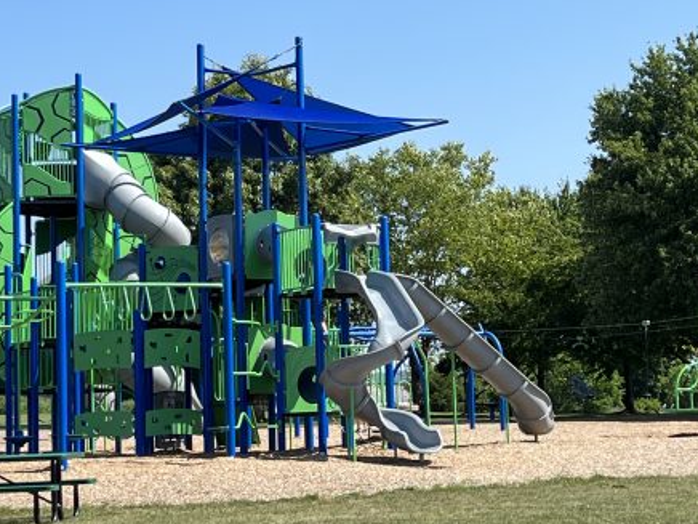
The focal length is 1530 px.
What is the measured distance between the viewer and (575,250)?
57.2 meters

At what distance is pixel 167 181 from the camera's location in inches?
1965

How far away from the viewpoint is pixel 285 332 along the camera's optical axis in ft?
86.7

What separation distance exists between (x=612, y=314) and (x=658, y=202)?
4075 mm

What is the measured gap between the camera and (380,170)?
188 feet

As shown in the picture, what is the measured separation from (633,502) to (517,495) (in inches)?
68.0

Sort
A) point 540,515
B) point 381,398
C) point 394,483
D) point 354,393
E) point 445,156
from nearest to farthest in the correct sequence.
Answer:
point 540,515 → point 394,483 → point 354,393 → point 381,398 → point 445,156

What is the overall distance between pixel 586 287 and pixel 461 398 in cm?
1242

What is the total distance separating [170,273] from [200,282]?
5.32ft

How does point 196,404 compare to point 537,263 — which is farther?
point 537,263

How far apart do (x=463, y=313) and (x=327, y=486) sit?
39.1 m

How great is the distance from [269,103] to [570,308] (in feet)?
97.4

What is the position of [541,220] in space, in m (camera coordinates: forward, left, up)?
(61.71, -7.80, 1.68)

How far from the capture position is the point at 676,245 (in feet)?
138

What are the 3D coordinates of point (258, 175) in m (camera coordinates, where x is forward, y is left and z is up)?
(52.16, 3.08, 2.94)

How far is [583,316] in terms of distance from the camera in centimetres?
5377

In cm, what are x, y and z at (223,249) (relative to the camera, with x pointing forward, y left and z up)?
(2697, 221, 23)

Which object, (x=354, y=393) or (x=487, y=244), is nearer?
(x=354, y=393)

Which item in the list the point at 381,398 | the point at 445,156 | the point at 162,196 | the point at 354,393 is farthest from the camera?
the point at 445,156

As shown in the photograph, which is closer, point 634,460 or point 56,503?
point 56,503

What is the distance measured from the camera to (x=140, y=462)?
21592 millimetres

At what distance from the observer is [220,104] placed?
1044 inches

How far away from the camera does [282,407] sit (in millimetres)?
24793
